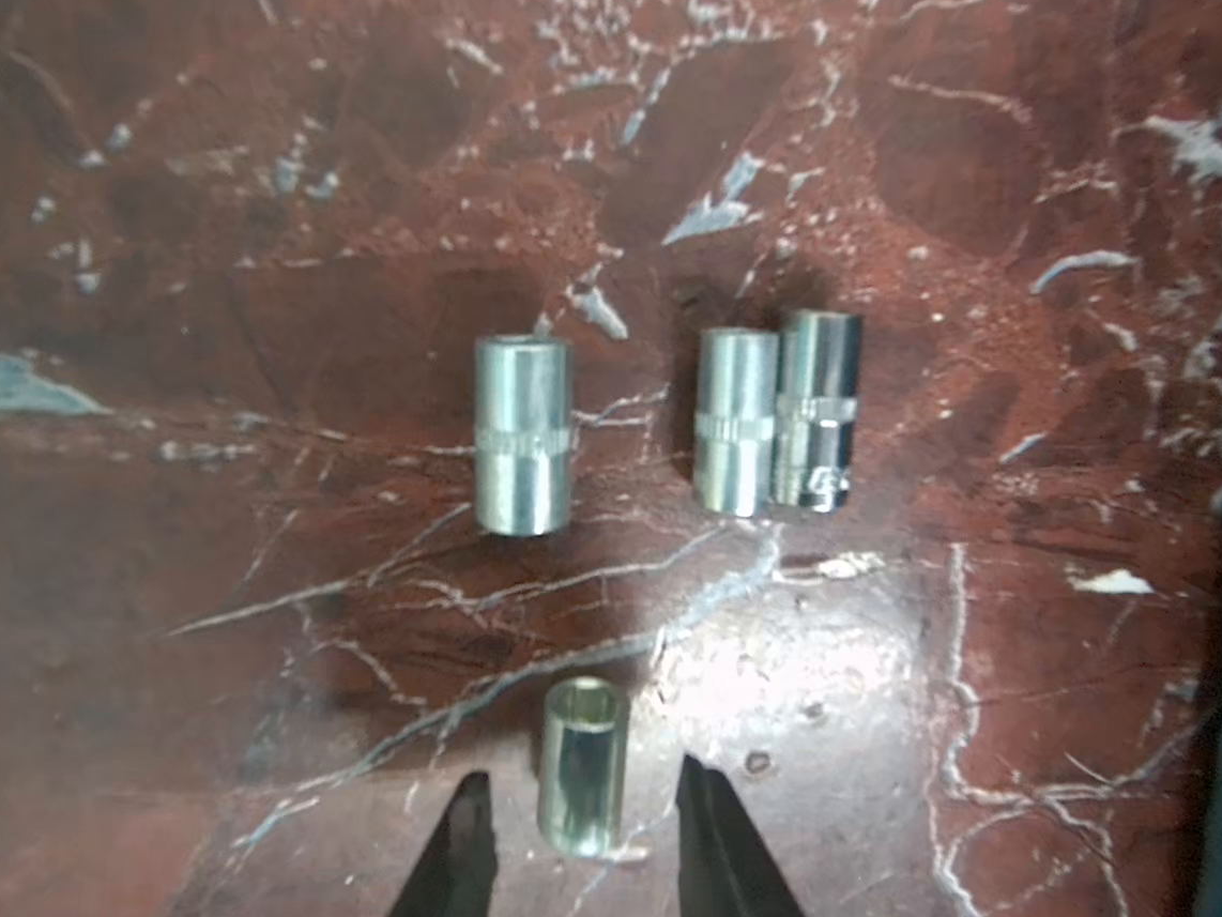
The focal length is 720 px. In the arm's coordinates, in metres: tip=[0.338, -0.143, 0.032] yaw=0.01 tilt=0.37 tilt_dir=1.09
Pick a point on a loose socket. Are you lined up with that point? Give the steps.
Loose socket: pixel (582, 782)
Where the gripper would land: (584, 771)
Error right in the picture ≈ -0.001 m
Error up in the picture ≈ -0.001 m
Picture right, in the arm's axes = (cos(yaw), sin(yaw)) = (cos(0.01), sin(0.01)) = (1.000, 0.010)
Picture up, in the arm's axes = (-sin(yaw), cos(yaw)) = (-0.010, 1.000)
Move = error right × picture right + error up × picture up = -0.001 × (1.000, 0.010) + (-0.001) × (-0.010, 1.000) = (-0.001, -0.001) m
Target = tip + move = (0.338, -0.143) + (-0.001, -0.001) = (0.337, -0.144) m
Length of the move = √((-0.001)² + (-0.001)²) = 0.001 m
Lined up (within 0.02 m)? 0.001 < 0.02, so yes
